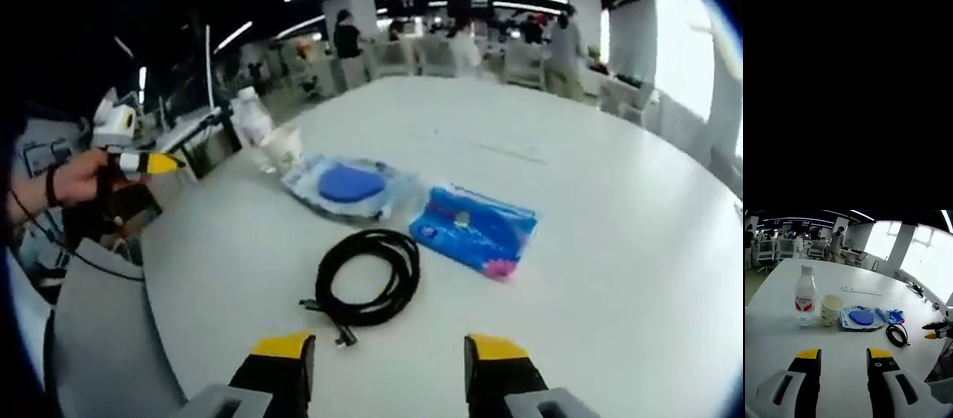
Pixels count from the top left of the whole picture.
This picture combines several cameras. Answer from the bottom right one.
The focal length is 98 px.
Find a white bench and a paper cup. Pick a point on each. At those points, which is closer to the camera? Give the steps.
White bench: pixel (776, 335), depth ≈ 21.7 cm
Paper cup: pixel (831, 309), depth ≈ 25.0 cm
Compare the depths: 21.7 < 25.0
Answer: white bench
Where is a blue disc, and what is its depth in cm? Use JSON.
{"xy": [862, 318], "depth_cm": 36.3}
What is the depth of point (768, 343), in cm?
18.8
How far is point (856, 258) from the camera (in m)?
3.21
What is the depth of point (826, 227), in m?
4.55
